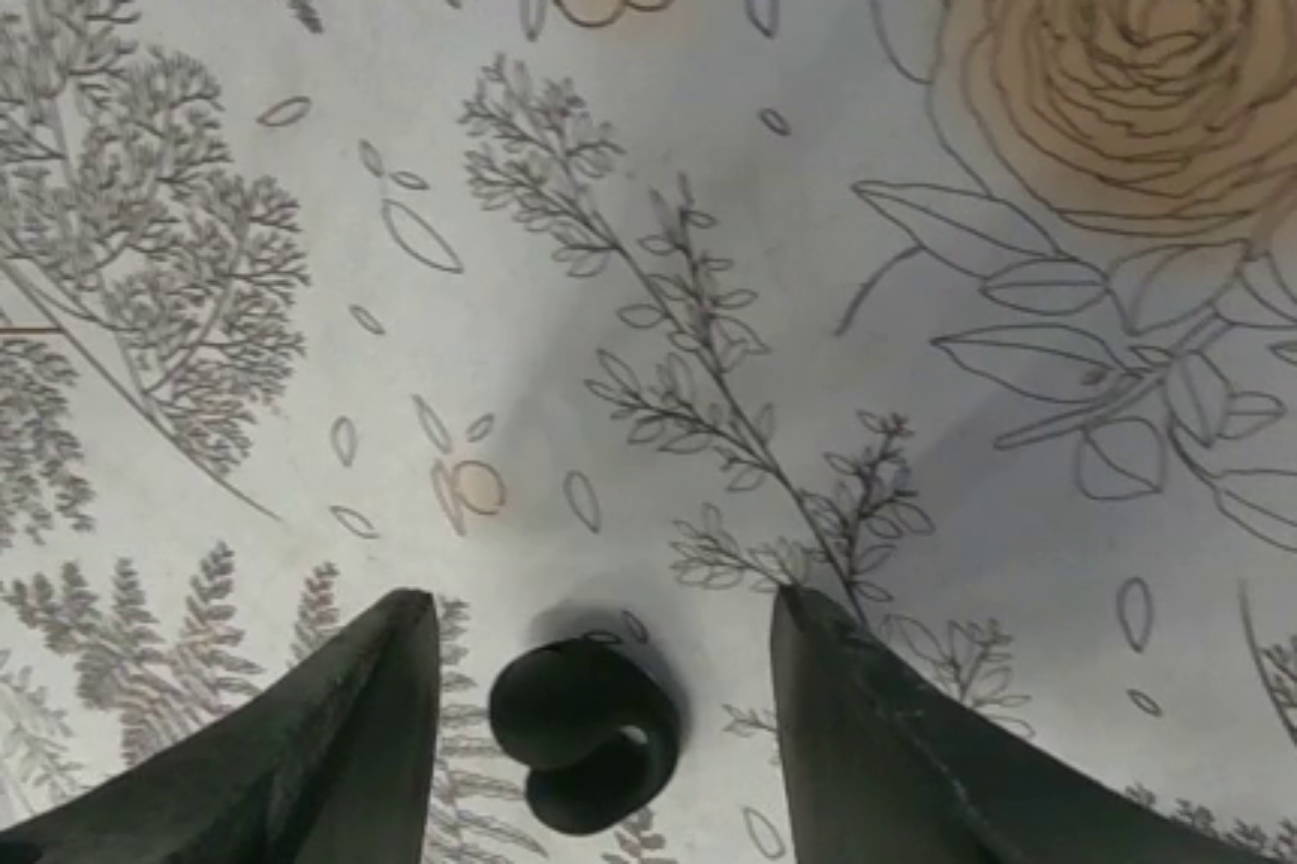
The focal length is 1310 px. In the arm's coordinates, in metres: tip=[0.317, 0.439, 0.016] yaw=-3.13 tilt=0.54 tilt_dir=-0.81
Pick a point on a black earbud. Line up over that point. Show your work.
Black earbud: at (585, 711)
Where the gripper would land: (638, 567)
Error right in the picture: about -0.003 m
Error up in the picture: about -0.016 m
Picture right, in the arm's axes = (cos(yaw), sin(yaw)) = (cos(-3.13), sin(-3.13)) = (-1.000, -0.012)
Picture up, in the arm's axes = (-sin(yaw), cos(yaw)) = (0.012, -1.000)
Move = error right * picture right + error up * picture up = -0.003 * (-1.000, -0.012) + (-0.016) * (0.012, -1.000) = (0.003, 0.016) m
New position = tip + move = (0.317, 0.439) + (0.003, 0.016) = (0.320, 0.455) m
Length of the move = sqrt(0.003^2 + 0.016^2) = 0.016 m
Lined up already (within 0.02 m)? 0.016 < 0.02, so yes
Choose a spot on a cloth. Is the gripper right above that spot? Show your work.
Cloth: at (151, 182)
Where the gripper would land: (638, 567)
Error right in the picture: about -0.065 m
Error up in the picture: about 0.042 m
Picture right, in the arm's axes = (cos(yaw), sin(yaw)) = (cos(-3.13), sin(-3.13)) = (-1.000, -0.012)
Picture up, in the arm's axes = (-sin(yaw), cos(yaw)) = (0.012, -1.000)
Move = error right * picture right + error up * picture up = -0.065 * (-1.000, -0.012) + 0.042 * (0.012, -1.000) = (0.066, -0.041) m
New position = tip + move = (0.317, 0.439) + (0.066, -0.041) = (0.383, 0.398) m
Length of the move = sqrt(0.066^2 + (-0.041)^2) = 0.078 m
Lined up (within 0.02 m)? 0.078 >= 0.02, so no
